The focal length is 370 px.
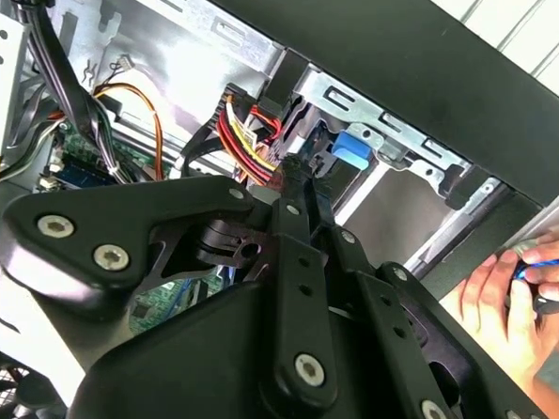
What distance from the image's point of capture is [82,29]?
226 millimetres

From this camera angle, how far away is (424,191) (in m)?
0.232

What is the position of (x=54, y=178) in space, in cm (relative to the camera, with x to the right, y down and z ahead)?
(-19.2, -2.6, 31.1)

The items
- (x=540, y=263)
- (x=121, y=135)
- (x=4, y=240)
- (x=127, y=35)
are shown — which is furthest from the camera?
(x=540, y=263)

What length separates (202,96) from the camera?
30.8 cm

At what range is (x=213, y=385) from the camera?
0.199 feet

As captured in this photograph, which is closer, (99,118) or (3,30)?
(3,30)

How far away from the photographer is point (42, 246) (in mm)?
63

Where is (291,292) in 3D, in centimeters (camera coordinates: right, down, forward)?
(0.3, 1.8, 7.9)

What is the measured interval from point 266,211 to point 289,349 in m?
0.058

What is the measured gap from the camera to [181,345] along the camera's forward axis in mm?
64

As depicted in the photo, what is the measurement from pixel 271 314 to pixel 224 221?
3.7 cm

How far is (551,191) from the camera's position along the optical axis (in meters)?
0.159

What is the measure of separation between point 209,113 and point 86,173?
0.117 m

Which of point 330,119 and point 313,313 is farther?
point 330,119

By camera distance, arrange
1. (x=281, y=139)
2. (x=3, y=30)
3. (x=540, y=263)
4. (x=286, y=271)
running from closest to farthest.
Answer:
(x=286, y=271) < (x=3, y=30) < (x=281, y=139) < (x=540, y=263)

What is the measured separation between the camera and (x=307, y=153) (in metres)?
0.177

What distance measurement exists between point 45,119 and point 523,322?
45.7 cm

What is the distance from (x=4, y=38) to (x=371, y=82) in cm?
13.8

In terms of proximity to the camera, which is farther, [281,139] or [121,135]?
[121,135]

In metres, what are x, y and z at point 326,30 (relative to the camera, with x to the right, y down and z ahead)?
(0.016, -0.061, 0.128)

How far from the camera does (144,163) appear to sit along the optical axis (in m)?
0.325

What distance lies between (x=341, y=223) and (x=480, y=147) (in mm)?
70
